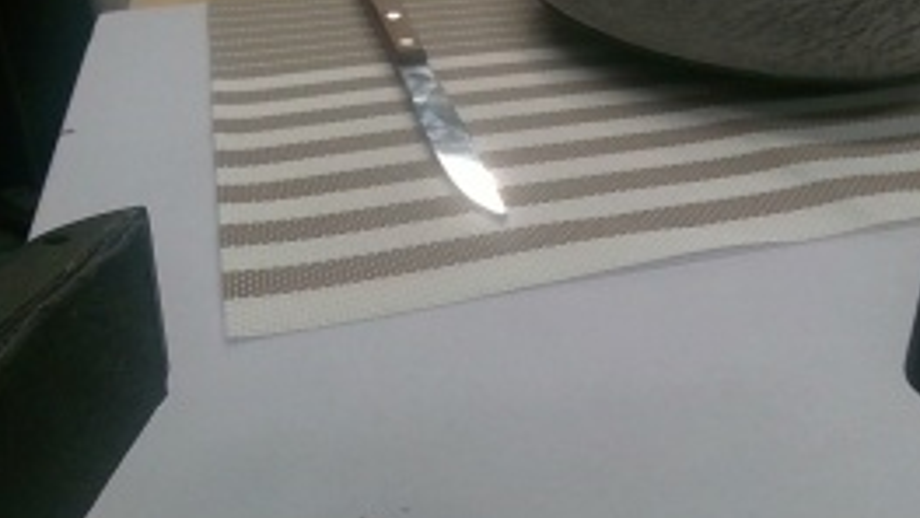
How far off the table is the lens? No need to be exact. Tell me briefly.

It's 14 cm up.

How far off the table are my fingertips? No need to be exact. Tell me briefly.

The drop is 7 cm.

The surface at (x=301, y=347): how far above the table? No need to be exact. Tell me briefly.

It's 0 cm up.

